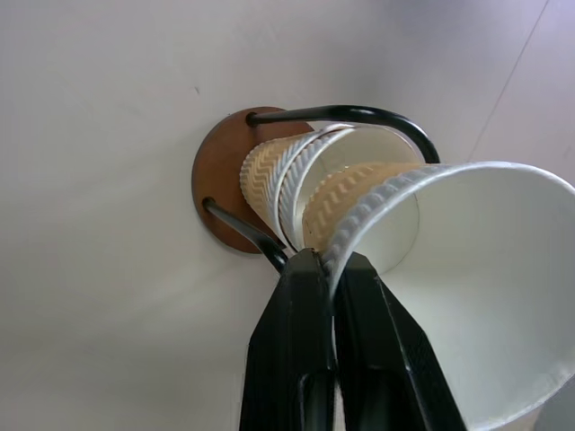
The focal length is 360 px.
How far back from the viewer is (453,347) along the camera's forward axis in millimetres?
112

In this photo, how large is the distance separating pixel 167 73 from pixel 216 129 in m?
0.046

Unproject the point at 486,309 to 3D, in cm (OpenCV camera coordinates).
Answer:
(6.6, 3.0, 11.4)

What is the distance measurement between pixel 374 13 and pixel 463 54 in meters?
0.113

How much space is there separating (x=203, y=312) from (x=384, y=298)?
22.2 cm

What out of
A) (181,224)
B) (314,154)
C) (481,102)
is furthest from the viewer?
(481,102)

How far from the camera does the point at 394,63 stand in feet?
0.979

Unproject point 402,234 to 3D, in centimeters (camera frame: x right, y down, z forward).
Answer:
(5.0, 0.8, 14.8)

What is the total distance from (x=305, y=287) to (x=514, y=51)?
1.381ft

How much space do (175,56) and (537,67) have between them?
1.283 ft

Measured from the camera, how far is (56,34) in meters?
0.192

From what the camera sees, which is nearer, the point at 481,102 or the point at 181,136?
the point at 181,136

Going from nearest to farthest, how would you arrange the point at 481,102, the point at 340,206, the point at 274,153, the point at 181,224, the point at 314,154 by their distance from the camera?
the point at 340,206 < the point at 314,154 < the point at 274,153 < the point at 181,224 < the point at 481,102

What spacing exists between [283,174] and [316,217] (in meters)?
0.060

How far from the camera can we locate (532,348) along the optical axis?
0.329 feet

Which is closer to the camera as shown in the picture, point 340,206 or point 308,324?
point 308,324

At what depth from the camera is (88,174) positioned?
215 mm

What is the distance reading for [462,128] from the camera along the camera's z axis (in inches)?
13.95

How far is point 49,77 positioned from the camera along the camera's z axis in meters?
0.196

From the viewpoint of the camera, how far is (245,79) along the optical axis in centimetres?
24.5

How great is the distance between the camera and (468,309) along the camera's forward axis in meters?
0.119

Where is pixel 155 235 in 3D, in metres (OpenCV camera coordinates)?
(-0.086, 0.014, 0.240)

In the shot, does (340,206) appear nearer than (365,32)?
Yes
